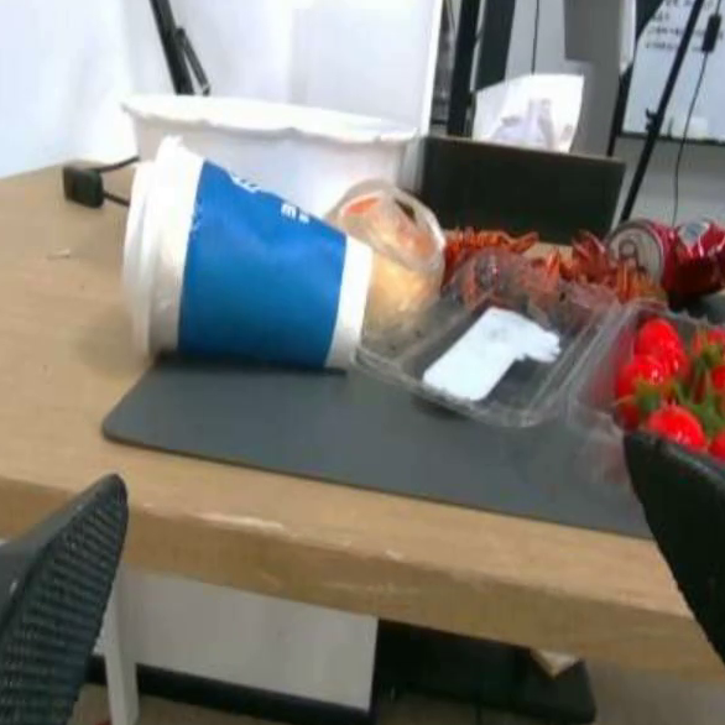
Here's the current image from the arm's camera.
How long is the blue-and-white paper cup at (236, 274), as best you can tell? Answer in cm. 12 centimeters.
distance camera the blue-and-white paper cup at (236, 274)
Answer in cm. 29 centimeters.
